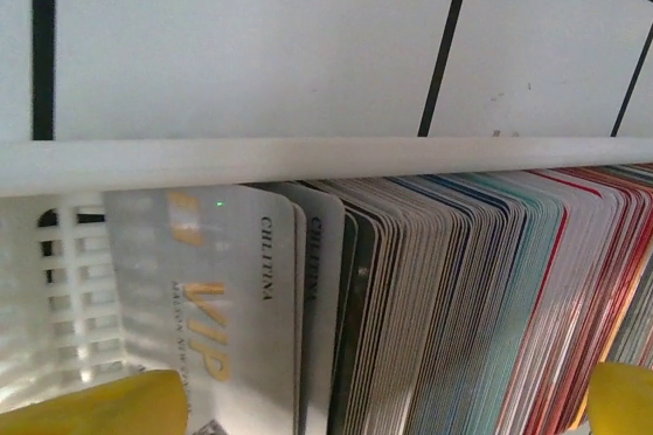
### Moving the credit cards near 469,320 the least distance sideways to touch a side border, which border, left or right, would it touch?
right

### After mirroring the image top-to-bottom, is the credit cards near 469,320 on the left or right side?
right

